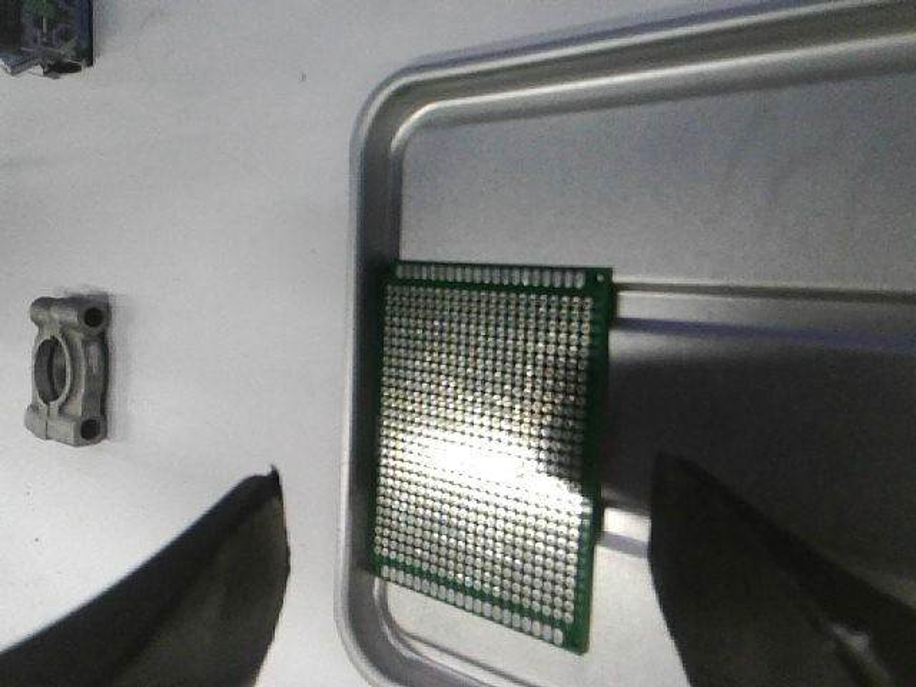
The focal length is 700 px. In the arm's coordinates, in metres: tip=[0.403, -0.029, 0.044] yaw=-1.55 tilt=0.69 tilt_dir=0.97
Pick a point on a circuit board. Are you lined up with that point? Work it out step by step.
Circuit board: at (494, 361)
Where the gripper would land if it went straight down: (568, 481)
Gap right in the picture ≈ -0.016 m
Gap up in the picture ≈ 0.024 m
Picture right, in the arm's axes = (cos(yaw), sin(yaw)) = (cos(-1.55), sin(-1.55)) = (0.021, -1.000)
Picture up, in the arm's axes = (-sin(yaw), cos(yaw)) = (1.000, 0.021)
Move = gap right × picture right + gap up × picture up = -0.016 × (0.021, -1.000) + 0.024 × (1.000, 0.021) = (0.024, 0.017) m
Target = tip + move = (0.403, -0.029) + (0.024, 0.017) = (0.427, -0.012) m
Distance to move = √(0.024² + 0.017²) = 0.029 m
Lined up (within 0.02 m)? 0.029 ≥ 0.02, so no
